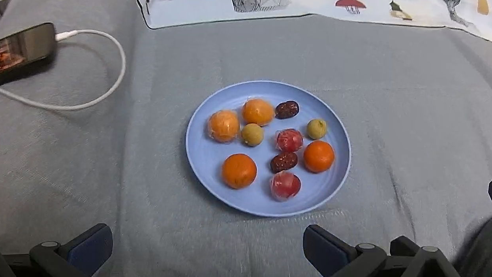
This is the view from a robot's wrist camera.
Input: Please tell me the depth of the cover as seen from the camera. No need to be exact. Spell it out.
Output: thirty-eight centimetres
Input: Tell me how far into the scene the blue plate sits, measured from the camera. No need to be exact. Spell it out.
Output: thirty-four centimetres
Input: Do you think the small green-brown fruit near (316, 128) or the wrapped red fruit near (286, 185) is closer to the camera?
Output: the wrapped red fruit
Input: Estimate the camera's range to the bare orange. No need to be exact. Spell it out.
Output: thirty-two centimetres
